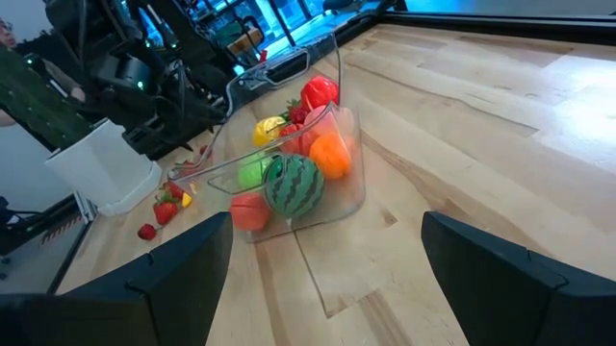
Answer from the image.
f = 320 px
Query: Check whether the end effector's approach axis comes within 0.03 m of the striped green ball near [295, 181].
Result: no
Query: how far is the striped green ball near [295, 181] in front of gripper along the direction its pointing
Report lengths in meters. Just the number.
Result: 0.172
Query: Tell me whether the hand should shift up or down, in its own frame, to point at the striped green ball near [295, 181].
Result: down
